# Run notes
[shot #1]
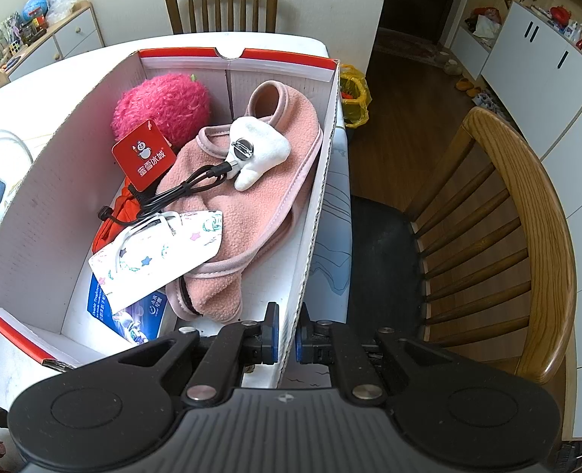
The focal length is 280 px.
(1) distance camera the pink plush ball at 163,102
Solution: Estimated at 19.5cm.
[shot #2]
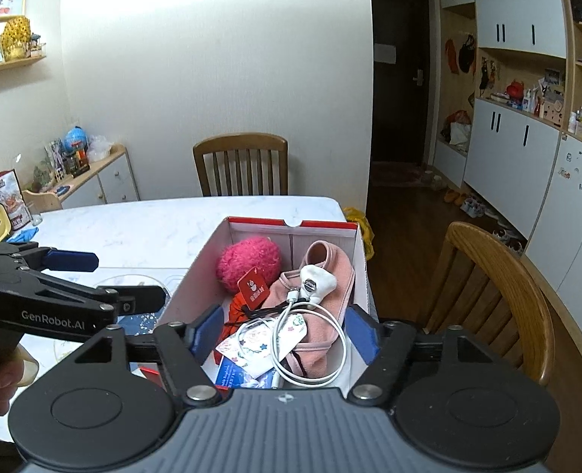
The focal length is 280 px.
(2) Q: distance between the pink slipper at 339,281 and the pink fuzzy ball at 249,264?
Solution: I get 12.8cm.
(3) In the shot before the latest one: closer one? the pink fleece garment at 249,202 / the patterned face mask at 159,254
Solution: The patterned face mask.
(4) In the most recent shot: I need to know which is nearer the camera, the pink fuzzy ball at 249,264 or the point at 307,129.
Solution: I'd say the pink fuzzy ball at 249,264.
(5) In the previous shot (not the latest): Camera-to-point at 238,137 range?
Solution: Approximately 20.6cm.
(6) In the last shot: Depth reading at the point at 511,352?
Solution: Depth: 39.4cm.
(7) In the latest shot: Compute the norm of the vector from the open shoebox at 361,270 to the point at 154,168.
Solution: About 137.2cm apart.
